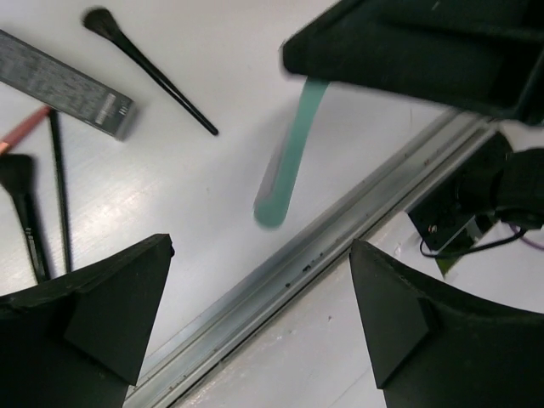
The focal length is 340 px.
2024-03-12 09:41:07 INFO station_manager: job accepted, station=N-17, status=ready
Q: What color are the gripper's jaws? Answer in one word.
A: Black
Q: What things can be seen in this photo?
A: There are makeup brushes, a long narrow box, a thin strip-like object, a metal rail, a pale surface and parts of a gripper.
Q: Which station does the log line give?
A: The log line gives the station as N-17.
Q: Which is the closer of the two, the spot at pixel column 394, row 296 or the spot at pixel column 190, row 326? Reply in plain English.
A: In the depth comparison of the spot at pixel column 394, row 296 and the spot at pixel column 190, row 326, the closer one is the spot at pixel column 394, row 296.
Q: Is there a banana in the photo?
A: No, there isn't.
